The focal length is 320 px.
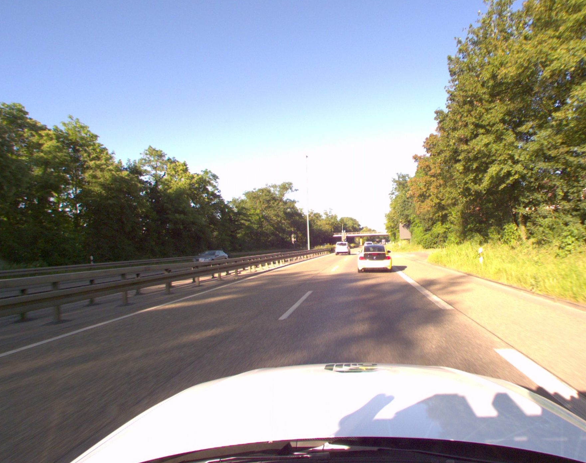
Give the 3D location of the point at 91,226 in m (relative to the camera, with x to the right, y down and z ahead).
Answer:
(-17.34, -0.36, 31.96)

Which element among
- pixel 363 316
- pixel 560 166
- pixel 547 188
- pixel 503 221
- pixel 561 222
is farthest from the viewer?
pixel 503 221

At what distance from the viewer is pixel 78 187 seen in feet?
110

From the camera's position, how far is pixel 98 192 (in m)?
32.0

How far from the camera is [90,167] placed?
103 ft

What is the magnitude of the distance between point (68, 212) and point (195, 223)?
41.3 feet

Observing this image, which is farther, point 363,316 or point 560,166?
point 560,166

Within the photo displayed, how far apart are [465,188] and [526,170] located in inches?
116

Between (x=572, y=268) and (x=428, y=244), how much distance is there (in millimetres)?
35778

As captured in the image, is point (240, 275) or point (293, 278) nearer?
point (293, 278)

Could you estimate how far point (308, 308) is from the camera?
7.79 m

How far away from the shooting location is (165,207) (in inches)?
1524

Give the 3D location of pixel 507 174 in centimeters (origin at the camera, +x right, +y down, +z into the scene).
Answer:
(1033, -274, 1405)

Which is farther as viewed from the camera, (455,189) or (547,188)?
(455,189)

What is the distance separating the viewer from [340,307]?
7.71 m

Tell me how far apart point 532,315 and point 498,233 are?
14.6 m

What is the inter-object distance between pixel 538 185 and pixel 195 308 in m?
15.2

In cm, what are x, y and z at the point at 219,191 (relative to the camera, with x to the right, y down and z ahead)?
(-1167, -658, 5732)

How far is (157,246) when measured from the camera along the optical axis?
39.9 meters

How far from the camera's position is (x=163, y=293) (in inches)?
496

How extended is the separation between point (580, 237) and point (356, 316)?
1094 centimetres

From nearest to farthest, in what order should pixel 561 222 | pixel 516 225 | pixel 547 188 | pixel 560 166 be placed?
pixel 560 166 → pixel 561 222 → pixel 547 188 → pixel 516 225

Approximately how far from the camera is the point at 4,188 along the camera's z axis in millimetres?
21836
